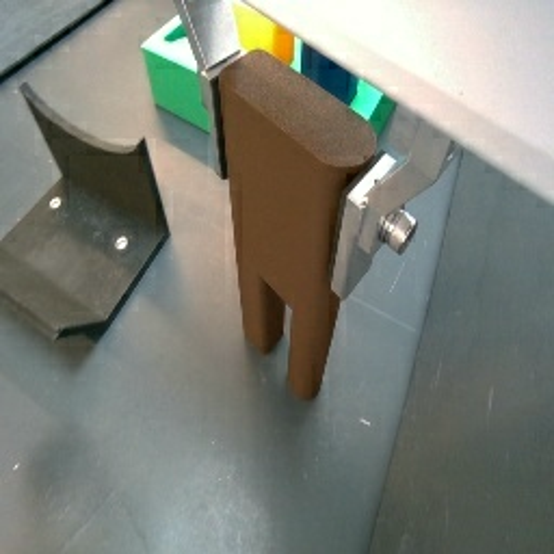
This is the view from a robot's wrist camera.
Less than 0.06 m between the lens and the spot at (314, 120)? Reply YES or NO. NO
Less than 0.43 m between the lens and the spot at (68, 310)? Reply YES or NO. YES
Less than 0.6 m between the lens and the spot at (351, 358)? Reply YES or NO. YES
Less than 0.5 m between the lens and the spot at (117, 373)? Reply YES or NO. YES
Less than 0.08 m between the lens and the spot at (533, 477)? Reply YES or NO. NO
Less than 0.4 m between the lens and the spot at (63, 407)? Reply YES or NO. YES
